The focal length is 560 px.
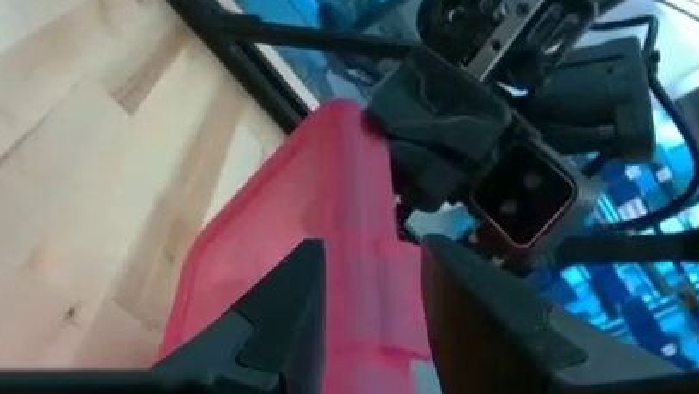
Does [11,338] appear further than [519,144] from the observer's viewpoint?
No

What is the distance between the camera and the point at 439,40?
0.288 m

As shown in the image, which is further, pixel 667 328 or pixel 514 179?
pixel 667 328

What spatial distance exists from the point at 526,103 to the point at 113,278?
0.267 metres

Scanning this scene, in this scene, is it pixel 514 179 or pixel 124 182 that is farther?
pixel 124 182

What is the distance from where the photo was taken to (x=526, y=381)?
66mm

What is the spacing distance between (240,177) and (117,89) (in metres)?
0.142

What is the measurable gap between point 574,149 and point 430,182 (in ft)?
0.362

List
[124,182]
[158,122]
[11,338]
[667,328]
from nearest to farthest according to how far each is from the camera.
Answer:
[11,338] < [124,182] < [158,122] < [667,328]

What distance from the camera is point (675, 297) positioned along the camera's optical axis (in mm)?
5037

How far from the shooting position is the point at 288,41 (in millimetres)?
621

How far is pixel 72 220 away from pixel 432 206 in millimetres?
206

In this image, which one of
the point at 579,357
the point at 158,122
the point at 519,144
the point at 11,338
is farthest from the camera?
the point at 158,122

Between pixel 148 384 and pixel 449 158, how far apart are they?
242 mm

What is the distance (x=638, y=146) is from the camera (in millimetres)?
315

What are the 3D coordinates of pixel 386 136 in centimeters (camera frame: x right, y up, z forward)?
(1.5, 2.5, 22.9)

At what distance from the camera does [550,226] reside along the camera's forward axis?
28.7cm

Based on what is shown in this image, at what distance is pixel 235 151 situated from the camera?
1.756 feet

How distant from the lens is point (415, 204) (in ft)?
0.915

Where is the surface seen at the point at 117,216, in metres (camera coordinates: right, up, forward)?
(-0.149, -0.013, 0.349)

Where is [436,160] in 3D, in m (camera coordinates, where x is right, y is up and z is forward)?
(0.041, 0.018, 0.264)

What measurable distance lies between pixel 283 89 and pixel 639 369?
656mm

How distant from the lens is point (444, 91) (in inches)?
10.37
